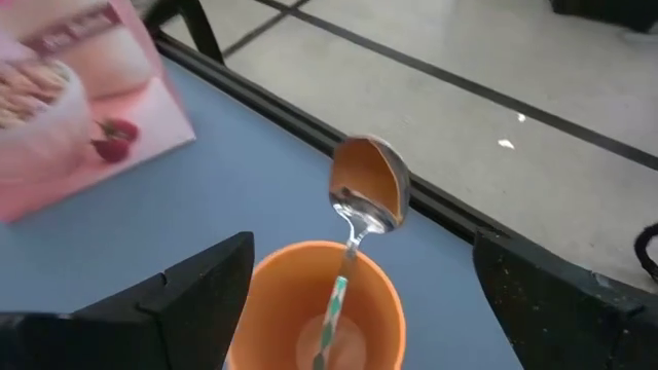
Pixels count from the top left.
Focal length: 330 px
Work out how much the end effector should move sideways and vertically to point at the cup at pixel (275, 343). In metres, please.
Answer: left: 0.041; down: 0.087
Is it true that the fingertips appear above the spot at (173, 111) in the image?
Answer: no
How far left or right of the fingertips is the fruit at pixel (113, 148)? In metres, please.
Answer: left: 0.206
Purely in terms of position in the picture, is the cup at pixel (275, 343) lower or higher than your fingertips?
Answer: lower
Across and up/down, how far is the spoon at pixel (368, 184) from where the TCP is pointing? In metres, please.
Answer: right: 0.005; up: 0.010
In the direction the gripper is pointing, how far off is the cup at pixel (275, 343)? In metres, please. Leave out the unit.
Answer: 0.042
